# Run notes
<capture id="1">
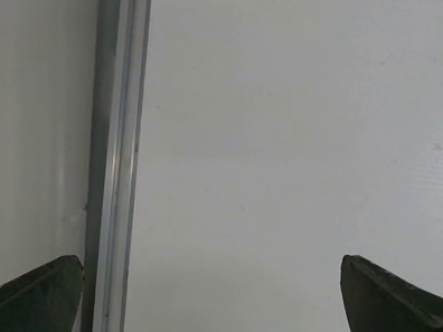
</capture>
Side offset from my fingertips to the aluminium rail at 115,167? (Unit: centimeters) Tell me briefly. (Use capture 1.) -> Best guess: 10.1 cm left.
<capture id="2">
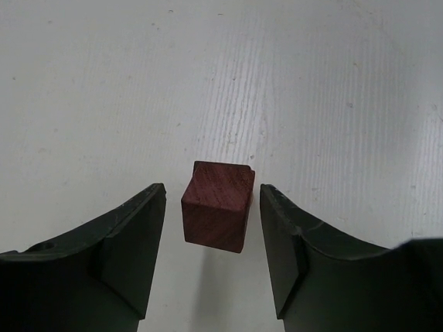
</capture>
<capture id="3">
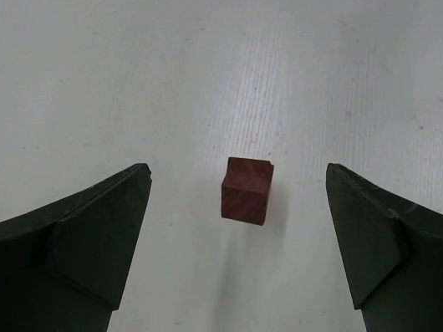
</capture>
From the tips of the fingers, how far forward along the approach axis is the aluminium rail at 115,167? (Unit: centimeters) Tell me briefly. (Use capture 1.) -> Around 22.9 cm to go.
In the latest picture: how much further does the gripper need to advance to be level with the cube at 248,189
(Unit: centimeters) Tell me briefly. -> 2.1 cm along the approach axis.
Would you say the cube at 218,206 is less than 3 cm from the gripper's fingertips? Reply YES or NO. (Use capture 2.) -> YES
